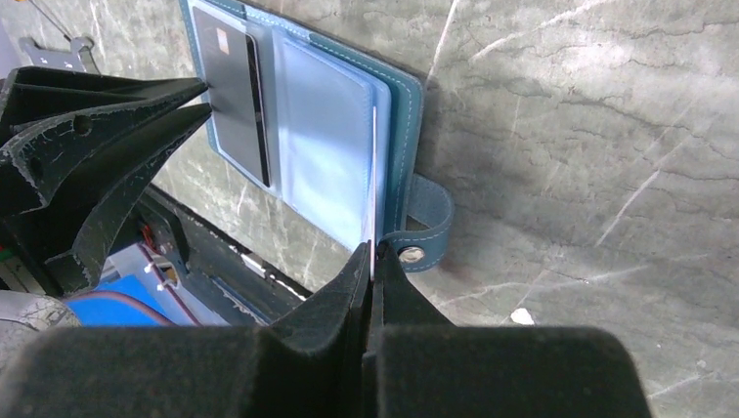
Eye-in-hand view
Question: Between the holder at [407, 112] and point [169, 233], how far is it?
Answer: 337 mm

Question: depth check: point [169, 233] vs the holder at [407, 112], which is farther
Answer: point [169, 233]

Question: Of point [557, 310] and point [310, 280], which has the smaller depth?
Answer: point [557, 310]

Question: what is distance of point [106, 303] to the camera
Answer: 603 mm

